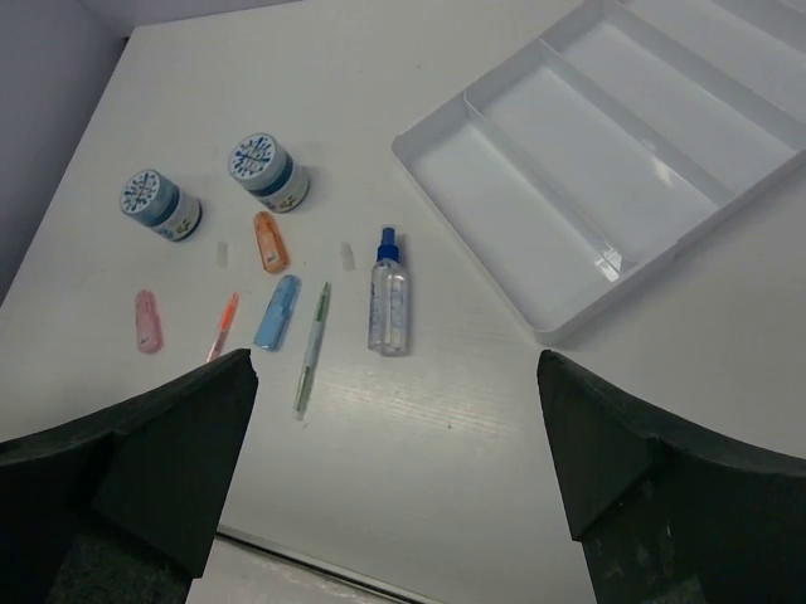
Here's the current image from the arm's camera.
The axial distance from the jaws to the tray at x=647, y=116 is 0.358m.
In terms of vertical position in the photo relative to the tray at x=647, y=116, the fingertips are further down.
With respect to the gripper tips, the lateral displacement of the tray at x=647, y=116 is 0.228m to the right.
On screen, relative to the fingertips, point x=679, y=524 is lower.
